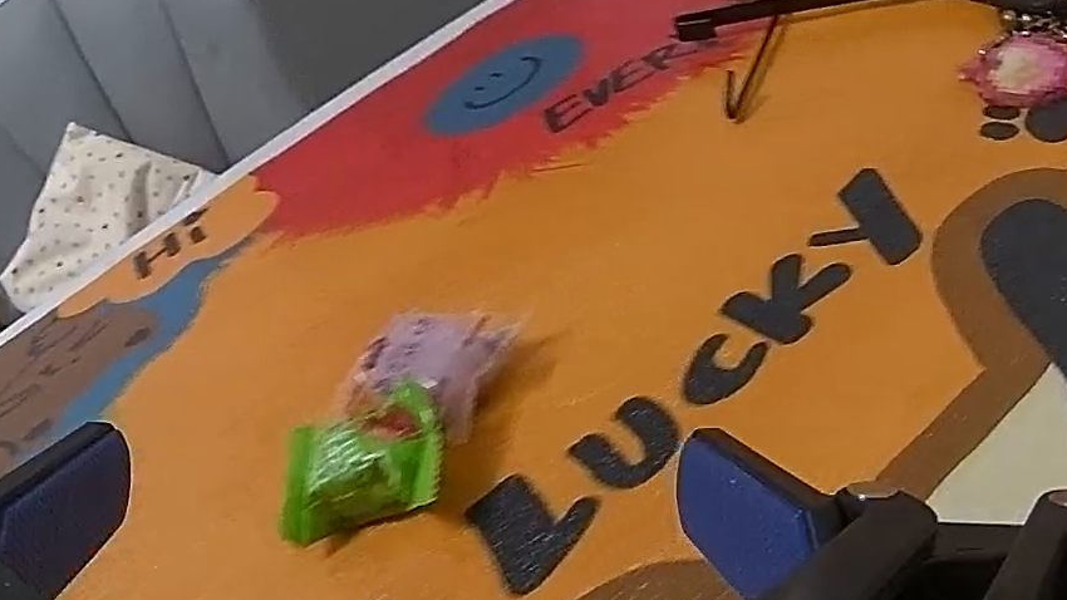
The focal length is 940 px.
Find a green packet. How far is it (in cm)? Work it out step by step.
Position in the image: (378, 466)
Endpoints: (344, 421), (375, 521)
Span in the image = √((375 − 344)² + (521 − 421)²) = 105 px
Actual span ≈ 3.2 cm
Distance from the camera = focal length × actual span / span in the image = 940 × 3.2 / 105 = 28.6 cm
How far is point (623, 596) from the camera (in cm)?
21.4
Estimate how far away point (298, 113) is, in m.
1.030
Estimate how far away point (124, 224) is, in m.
1.066
